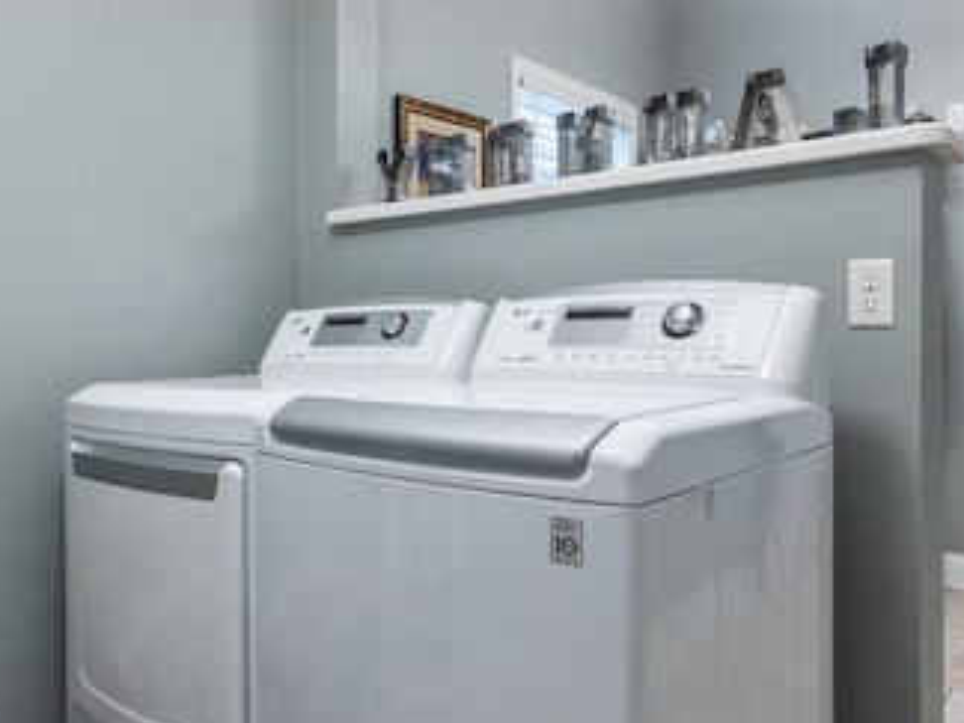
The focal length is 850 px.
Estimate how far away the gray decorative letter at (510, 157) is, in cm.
215.4
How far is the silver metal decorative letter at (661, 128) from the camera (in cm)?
181.9
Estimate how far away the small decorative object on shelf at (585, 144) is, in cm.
193.3
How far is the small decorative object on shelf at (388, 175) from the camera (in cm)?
241.8
